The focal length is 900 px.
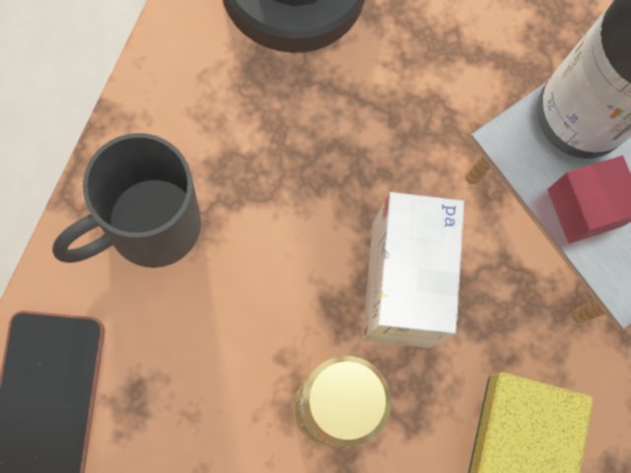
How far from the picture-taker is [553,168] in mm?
628

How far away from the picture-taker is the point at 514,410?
0.64 m

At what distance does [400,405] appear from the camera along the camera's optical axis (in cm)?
66.7

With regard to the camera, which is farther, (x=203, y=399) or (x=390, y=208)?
(x=203, y=399)

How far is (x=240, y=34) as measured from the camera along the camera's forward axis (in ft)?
2.38

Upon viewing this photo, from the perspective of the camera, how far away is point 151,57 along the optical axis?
0.71m

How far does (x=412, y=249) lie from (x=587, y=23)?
0.937 feet

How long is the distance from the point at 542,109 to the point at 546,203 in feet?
0.21

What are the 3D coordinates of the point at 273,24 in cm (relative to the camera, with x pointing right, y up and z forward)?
(-3.2, 16.2, 69.0)

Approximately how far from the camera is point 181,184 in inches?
26.40

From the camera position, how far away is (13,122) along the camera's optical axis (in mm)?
1517

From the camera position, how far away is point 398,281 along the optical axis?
0.59m

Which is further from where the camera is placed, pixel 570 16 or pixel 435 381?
pixel 570 16

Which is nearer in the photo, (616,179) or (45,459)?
(616,179)

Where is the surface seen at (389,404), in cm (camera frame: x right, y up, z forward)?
(4.4, -10.0, 53.7)

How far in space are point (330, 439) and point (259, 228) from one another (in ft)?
0.69

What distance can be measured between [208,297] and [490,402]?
0.22m
